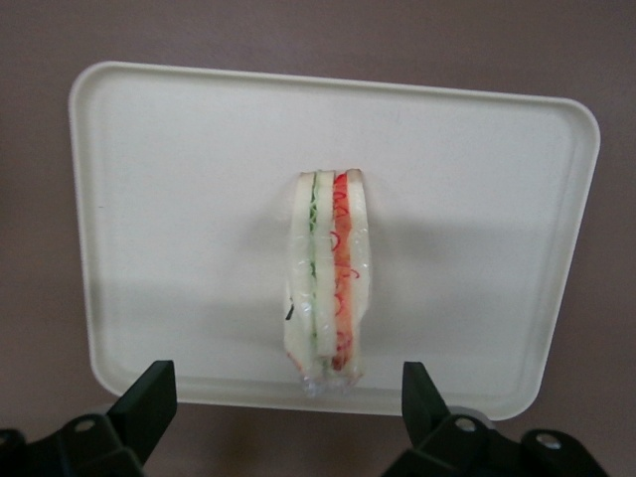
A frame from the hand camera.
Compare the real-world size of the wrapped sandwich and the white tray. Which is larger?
That would be the white tray.
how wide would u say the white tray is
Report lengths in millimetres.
Around 269 mm, I'd say.
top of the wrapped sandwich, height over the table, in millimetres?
Its top is 81 mm up.
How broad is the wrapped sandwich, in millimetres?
I'd estimate 50 mm.
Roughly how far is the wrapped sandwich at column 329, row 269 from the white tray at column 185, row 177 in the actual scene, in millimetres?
My estimate is 137 mm.
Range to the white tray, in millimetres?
About 290 mm.
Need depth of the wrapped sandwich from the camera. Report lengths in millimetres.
Close to 235 mm.
